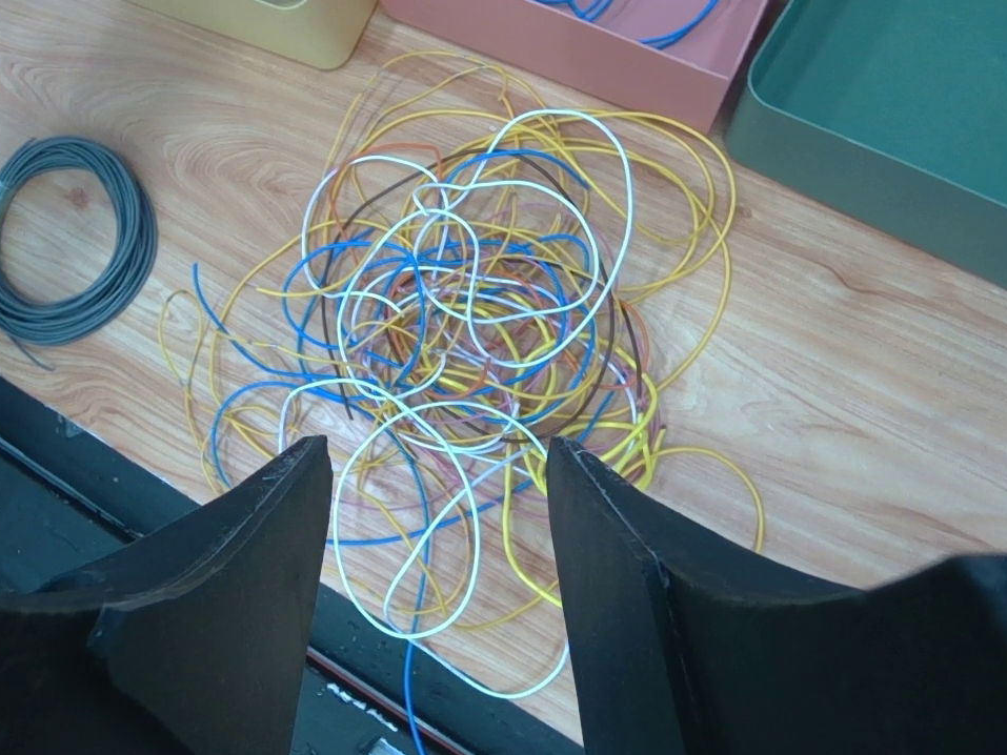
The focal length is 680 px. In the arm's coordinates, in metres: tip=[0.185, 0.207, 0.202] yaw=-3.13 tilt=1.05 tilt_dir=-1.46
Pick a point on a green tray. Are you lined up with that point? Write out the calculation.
Green tray: at (931, 106)
Where the gripper would land if lowered straight down: (511, 470)
Offset right in the picture ~ 0.200 m
Offset up in the picture ~ 0.166 m
Picture right, in the arm's axes = (cos(yaw), sin(yaw)) = (cos(-3.13), sin(-3.13)) = (-1.000, -0.012)
Picture up, in the arm's axes = (-sin(yaw), cos(yaw)) = (0.012, -1.000)
Move = offset right * picture right + offset up * picture up = 0.200 * (-1.000, -0.012) + 0.166 * (0.012, -1.000) = (-0.198, -0.168) m
Goal = tip + move = (0.185, 0.207) + (-0.198, -0.168) = (-0.013, 0.039) m
Distance to move = sqrt((-0.198)**2 + (-0.168)**2) = 0.260 m
Lined up (within 0.02 m)? 0.260 >= 0.02, so no
